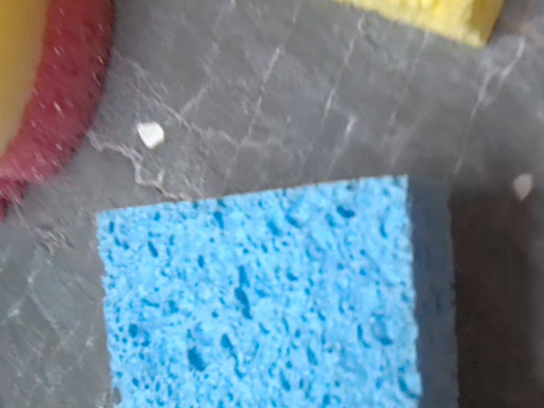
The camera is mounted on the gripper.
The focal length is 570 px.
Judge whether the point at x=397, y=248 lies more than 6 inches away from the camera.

no

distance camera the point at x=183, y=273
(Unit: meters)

0.119 meters

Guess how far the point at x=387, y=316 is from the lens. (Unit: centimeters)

9.1 centimeters

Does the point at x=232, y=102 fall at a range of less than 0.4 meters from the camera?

yes

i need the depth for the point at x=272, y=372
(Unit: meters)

0.104 meters

